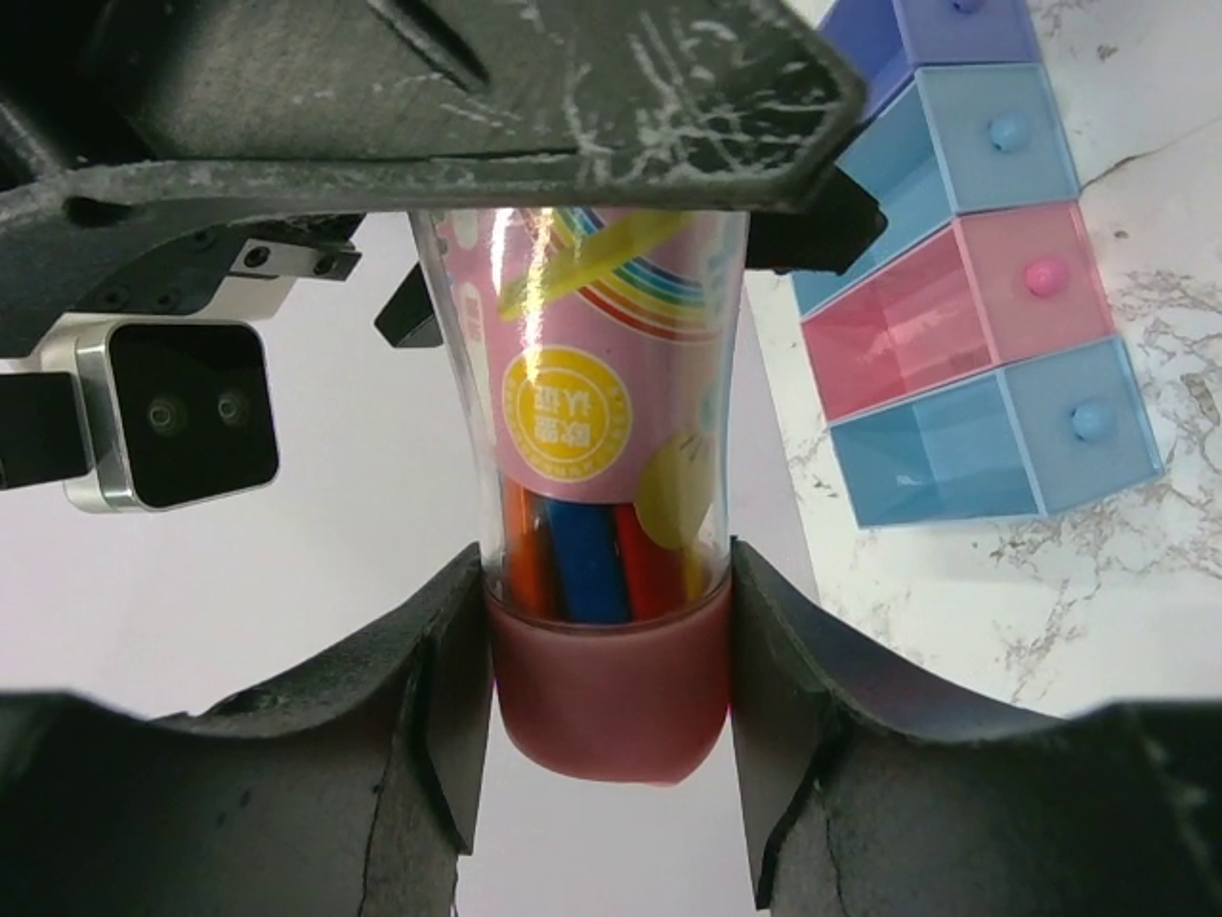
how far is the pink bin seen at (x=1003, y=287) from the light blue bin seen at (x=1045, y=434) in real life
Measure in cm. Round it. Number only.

7

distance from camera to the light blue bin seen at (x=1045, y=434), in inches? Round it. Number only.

14

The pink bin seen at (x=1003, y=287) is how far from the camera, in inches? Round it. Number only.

14

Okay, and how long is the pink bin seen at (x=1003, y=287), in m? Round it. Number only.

0.18

